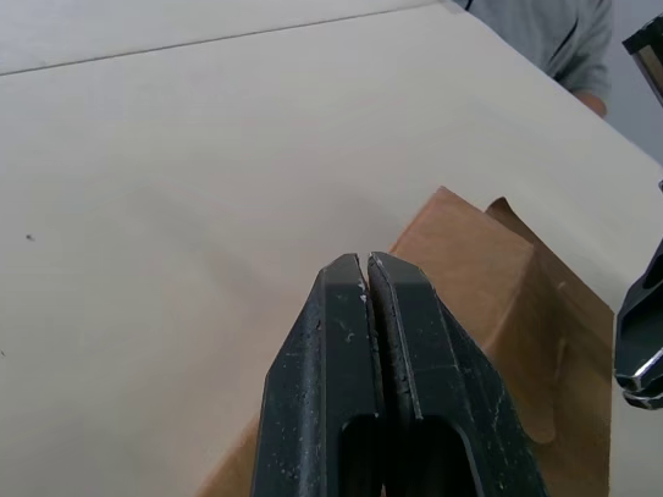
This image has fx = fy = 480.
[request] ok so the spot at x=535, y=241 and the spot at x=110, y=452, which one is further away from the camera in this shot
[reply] The spot at x=535, y=241.
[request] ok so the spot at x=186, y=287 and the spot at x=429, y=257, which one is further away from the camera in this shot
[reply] The spot at x=186, y=287.
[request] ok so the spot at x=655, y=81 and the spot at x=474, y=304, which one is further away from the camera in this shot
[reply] The spot at x=655, y=81.
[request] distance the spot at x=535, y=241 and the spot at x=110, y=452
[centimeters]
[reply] 12.6 cm.
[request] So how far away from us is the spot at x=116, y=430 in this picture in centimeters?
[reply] 11.3 cm.
